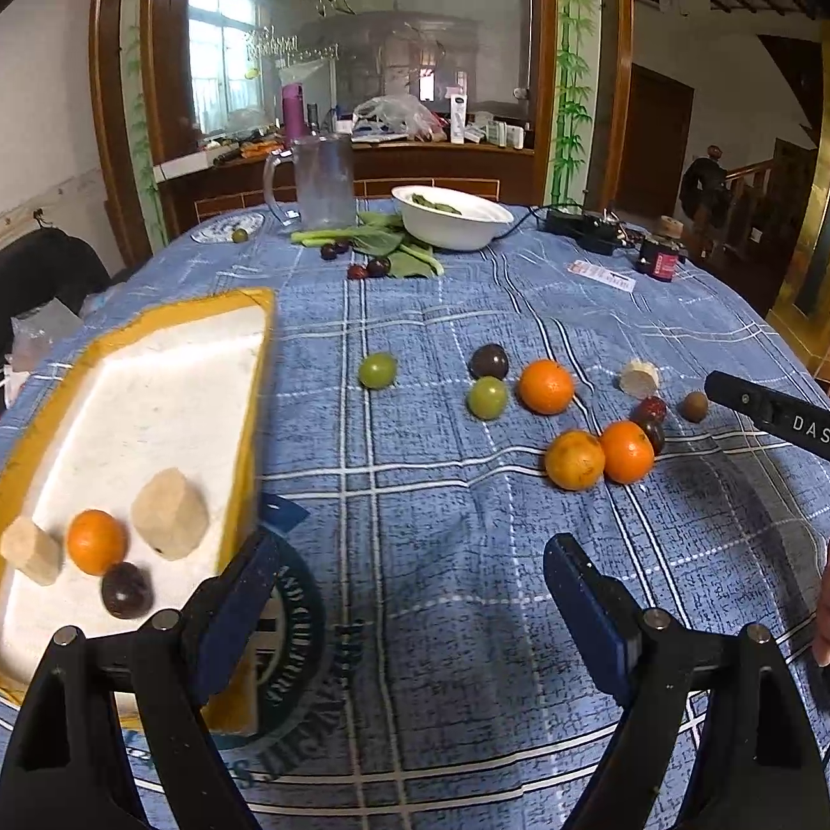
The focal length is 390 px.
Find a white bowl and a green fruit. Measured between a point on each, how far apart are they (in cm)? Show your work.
White bowl: at (453, 228), depth ≈ 39.4 cm
Green fruit: at (489, 396), depth ≈ 22.8 cm
Difference across the image ≈ 20.3 cm
Depth difference = 39.4 − 22.8 = 16.6 cm
Total distance = √(difference across the image² + depth difference²) = √(20.3² + 16.6²) = 26.2 cm
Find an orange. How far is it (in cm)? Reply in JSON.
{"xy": [574, 459], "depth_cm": 18.7}
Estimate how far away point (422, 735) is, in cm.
11.5
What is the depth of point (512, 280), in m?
0.378
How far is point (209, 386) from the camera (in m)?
0.260
